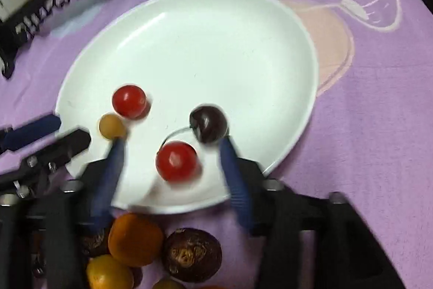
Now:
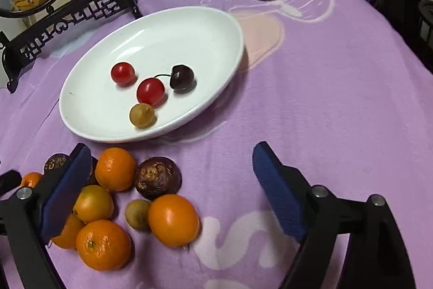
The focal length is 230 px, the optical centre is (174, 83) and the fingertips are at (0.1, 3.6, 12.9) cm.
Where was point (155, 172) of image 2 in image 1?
[191, 256]
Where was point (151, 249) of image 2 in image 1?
out of view
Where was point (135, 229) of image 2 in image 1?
out of view
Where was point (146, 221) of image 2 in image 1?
out of view
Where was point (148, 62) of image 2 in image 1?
[170, 65]
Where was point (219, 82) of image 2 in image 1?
[282, 119]
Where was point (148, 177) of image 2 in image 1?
[181, 261]
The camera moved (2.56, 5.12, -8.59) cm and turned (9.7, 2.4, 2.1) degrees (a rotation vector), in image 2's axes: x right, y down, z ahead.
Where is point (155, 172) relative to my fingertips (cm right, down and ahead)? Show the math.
Match in image 1: (191, 256)
Lens distortion: too large to triangulate
Estimated depth: about 18.0 cm
Right of the camera: about -1.5 cm
Down from the camera: about 7.3 cm
Offset = (right, down, depth) - fingertips = (-1.5, 7.3, 18.0) - (0.1, 3.6, 12.9) = (-1.6, 3.7, 5.1) cm
Between the fingers? no
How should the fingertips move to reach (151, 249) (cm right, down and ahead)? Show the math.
Match in image 1: out of view, so can't triangulate
Estimated depth: about 14.6 cm
Right of the camera: about -1.8 cm
Down from the camera: about 13.0 cm
Offset = (right, down, depth) - fingertips = (-1.8, 13.0, 14.6) - (0.1, 3.6, 12.9) = (-1.9, 9.4, 1.7) cm
Between the fingers? no
